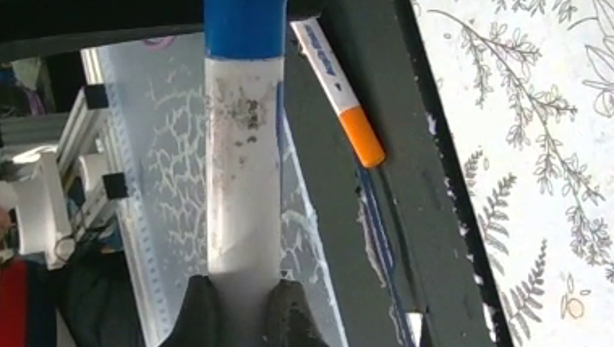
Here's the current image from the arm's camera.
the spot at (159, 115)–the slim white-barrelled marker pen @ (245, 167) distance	0.531 meters.
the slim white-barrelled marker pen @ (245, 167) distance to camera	0.130 meters.
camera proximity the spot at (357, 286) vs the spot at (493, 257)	The spot at (493, 257).
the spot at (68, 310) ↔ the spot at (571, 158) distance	0.926 meters.
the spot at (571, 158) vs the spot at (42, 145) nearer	The spot at (571, 158).
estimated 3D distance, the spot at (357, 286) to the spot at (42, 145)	1.986 meters.
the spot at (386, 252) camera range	0.368 meters.
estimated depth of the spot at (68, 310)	1.039 meters.
